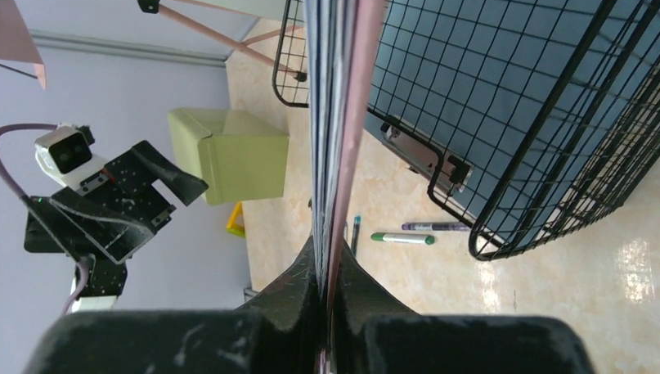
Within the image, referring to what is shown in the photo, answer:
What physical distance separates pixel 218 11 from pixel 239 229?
59.9 centimetres

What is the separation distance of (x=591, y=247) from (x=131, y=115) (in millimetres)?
1071

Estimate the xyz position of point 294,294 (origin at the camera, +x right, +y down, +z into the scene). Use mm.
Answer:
(-8, 26, 84)

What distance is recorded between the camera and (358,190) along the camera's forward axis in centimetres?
61.9

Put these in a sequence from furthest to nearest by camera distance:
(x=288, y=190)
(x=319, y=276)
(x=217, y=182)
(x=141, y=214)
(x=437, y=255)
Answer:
(x=288, y=190) → (x=217, y=182) → (x=437, y=255) → (x=141, y=214) → (x=319, y=276)

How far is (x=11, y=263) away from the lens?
0.815m

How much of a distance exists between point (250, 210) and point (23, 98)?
60.5 cm

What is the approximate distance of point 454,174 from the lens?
247 mm

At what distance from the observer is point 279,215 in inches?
34.58

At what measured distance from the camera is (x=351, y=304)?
7.7 centimetres

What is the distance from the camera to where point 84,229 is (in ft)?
1.273

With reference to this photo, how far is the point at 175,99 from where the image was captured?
1063 millimetres

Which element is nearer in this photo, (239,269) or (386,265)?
(386,265)

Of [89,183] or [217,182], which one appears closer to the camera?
[89,183]

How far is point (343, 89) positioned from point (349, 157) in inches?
0.55

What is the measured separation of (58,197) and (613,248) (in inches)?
21.85

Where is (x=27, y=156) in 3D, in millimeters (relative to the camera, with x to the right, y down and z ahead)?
(-724, -72, 854)

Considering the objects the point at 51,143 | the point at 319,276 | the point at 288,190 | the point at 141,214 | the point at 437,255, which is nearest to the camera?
the point at 319,276

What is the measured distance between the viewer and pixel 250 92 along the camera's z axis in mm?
966

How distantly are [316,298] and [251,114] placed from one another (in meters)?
0.919

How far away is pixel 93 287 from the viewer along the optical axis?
1.633 feet

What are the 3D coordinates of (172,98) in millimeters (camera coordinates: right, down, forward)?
(-467, -261, 1057)

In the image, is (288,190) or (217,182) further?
(288,190)
